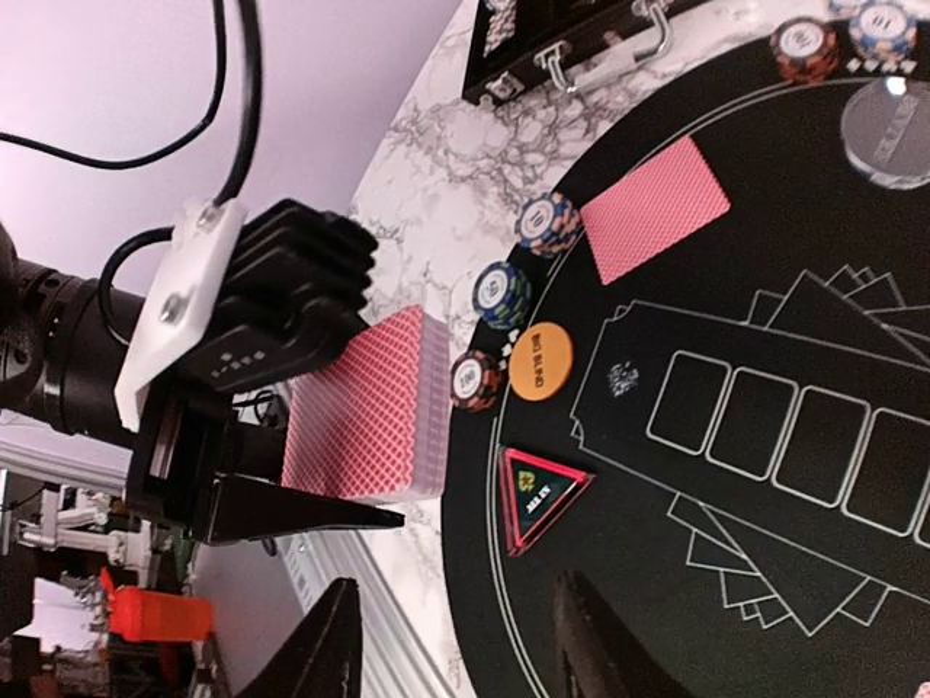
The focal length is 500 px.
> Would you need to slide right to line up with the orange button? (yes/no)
Yes.
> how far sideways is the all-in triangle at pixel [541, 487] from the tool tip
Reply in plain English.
The side-to-side move that centers the gripper on the all-in triangle at pixel [541, 487] is 2.0 inches to the right.
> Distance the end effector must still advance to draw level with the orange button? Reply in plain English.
The approach-axis offset between the TCP and the orange button is 8.1 inches.
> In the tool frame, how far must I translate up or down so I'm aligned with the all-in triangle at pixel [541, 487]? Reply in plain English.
The up/down move of the end effector in its own frame that lines it up with the all-in triangle at pixel [541, 487] is 4.1 inches down.
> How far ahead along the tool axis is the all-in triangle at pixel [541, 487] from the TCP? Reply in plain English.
Depth-wise, along the approach, the all-in triangle at pixel [541, 487] lies in front of the fingers by 5.9 inches.
